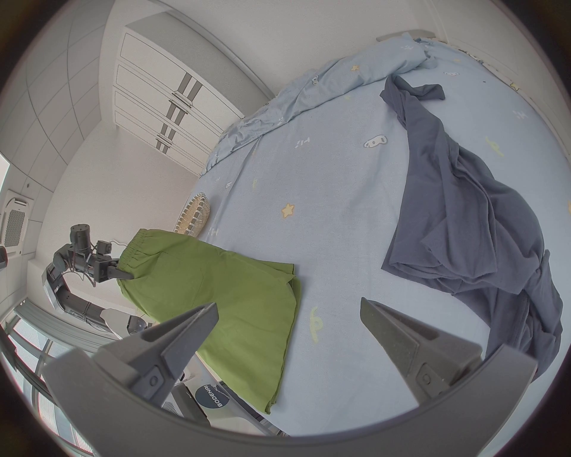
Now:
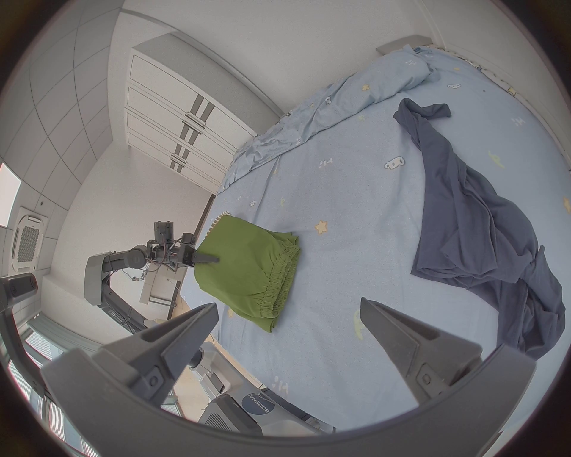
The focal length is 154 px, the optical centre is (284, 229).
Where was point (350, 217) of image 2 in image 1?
[318, 199]
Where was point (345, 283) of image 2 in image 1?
[304, 273]
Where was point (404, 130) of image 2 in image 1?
[390, 108]
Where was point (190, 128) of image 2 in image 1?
[177, 108]
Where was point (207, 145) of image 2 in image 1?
[193, 125]
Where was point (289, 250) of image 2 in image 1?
moved
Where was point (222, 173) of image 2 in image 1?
[208, 155]
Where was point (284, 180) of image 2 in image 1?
[260, 160]
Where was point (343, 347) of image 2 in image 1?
[296, 348]
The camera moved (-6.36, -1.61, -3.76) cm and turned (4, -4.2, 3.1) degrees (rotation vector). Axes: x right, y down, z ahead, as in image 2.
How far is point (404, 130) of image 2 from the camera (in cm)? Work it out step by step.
Same point in image 1: (390, 108)
Lens distortion: too large to triangulate
Depth by eye ≈ 30.9 cm
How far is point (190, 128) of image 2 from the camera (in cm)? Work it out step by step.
Same point in image 1: (177, 108)
Lens distortion: too large to triangulate
Depth by eye ≈ 129.0 cm
